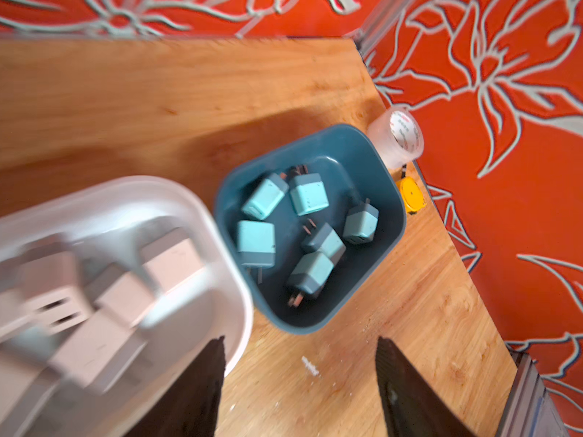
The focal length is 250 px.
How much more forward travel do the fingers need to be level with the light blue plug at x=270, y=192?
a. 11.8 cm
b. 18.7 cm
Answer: b.
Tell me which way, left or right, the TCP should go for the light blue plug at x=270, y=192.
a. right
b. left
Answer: b.
